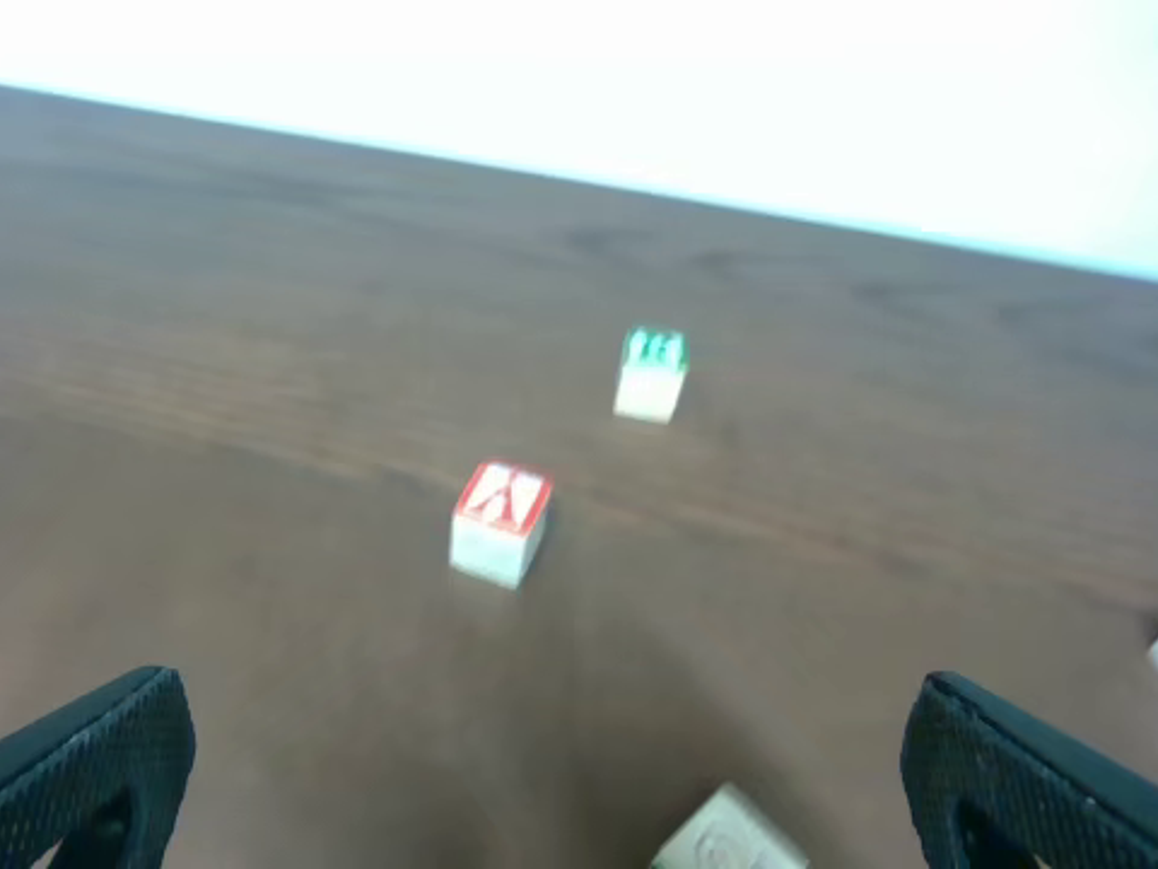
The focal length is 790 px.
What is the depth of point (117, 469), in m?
0.326
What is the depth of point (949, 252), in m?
0.583
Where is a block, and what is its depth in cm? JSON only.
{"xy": [500, 508], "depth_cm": 29.6}
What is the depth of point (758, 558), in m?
0.334
